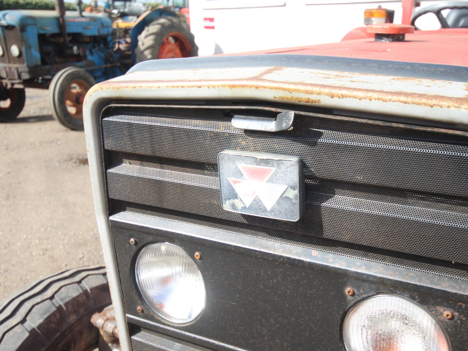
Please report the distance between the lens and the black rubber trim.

0.812m.

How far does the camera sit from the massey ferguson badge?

0.834m.

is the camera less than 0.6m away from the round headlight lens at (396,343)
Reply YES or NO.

NO.

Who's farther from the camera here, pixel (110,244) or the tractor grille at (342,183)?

Pixel (110,244).

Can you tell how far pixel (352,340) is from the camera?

0.865m.

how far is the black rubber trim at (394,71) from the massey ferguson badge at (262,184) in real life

0.214m.

